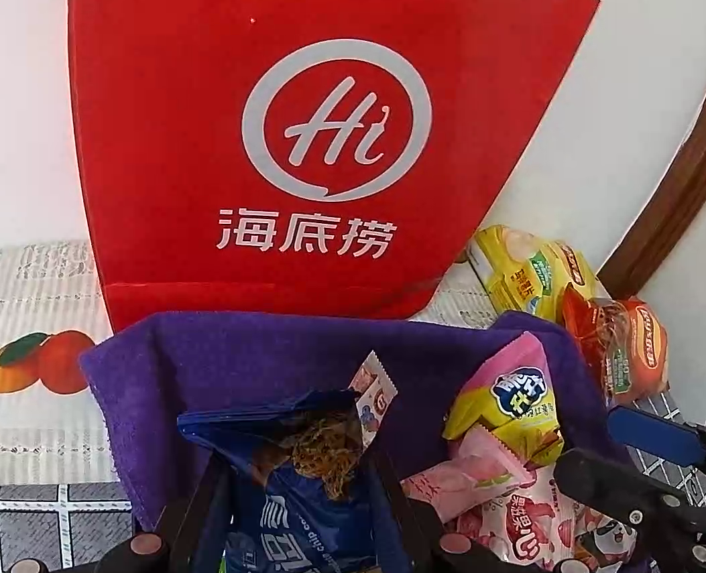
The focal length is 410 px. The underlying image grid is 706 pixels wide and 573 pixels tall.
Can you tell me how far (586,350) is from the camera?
0.323 metres

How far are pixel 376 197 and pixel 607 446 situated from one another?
256mm

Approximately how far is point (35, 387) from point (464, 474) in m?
0.252

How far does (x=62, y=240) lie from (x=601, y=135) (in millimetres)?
552

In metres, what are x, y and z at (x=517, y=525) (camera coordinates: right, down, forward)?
(0.093, 0.121, 0.180)

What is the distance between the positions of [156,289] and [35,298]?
0.117 m

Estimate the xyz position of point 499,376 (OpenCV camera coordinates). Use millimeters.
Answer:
(93, 52, 242)

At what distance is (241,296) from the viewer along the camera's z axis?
235 millimetres

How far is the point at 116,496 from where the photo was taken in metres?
0.164

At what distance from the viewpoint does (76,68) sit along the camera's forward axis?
11.3 cm

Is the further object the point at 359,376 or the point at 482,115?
the point at 359,376

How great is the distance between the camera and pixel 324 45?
0.462ft

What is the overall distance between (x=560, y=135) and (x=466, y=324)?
0.236 meters

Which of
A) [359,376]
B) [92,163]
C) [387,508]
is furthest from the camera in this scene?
[359,376]

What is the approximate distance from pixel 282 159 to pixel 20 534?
0.226 m

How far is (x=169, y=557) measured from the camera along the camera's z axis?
0.202 feet

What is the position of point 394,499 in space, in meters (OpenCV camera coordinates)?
(0.011, 0.050, 0.088)

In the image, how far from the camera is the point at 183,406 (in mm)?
203

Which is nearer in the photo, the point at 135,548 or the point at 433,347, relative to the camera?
the point at 135,548

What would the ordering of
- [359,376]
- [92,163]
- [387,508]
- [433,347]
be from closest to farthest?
[387,508]
[92,163]
[359,376]
[433,347]

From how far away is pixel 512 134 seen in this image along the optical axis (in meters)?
0.200

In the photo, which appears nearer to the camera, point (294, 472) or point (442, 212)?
point (294, 472)

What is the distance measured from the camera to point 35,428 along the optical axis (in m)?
0.171
